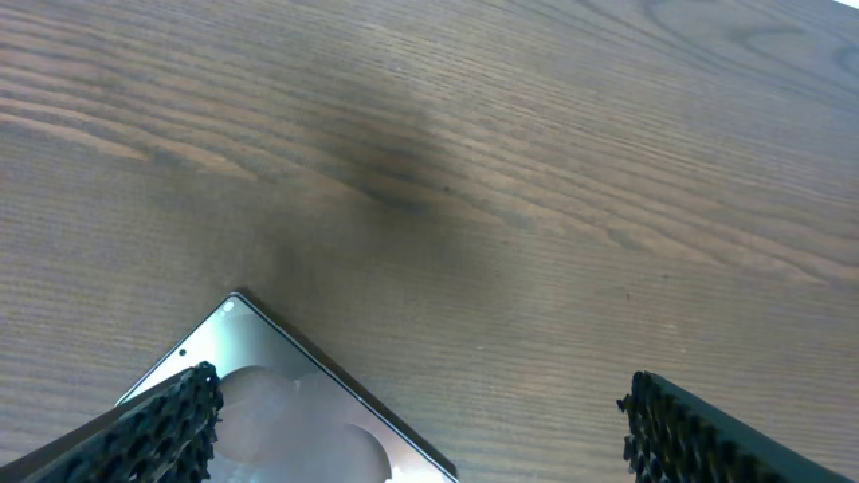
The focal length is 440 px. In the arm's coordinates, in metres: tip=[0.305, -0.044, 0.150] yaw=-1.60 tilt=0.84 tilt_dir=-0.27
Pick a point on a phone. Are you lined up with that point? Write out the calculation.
Phone: pixel (305, 430)
Going straight down, the gripper lands at: (357, 398)
Error right in the picture ≈ -0.025 m
Error up in the picture ≈ -0.016 m
Picture right, in the arm's axes = (cos(yaw), sin(yaw)) = (cos(-1.60), sin(-1.60)) = (-0.029, -1.000)
Picture up, in the arm's axes = (-sin(yaw), cos(yaw)) = (1.000, -0.029)
Move = error right * picture right + error up * picture up = -0.025 * (-0.029, -1.000) + (-0.016) * (1.000, -0.029) = (-0.015, 0.025) m
Goal = tip + move = (0.305, -0.044) + (-0.015, 0.025) = (0.290, -0.019) m
Length of the move = sqrt((-0.015)^2 + 0.025^2) = 0.029 m
Lined up (within 0.02 m)? 0.029 >= 0.02, so no
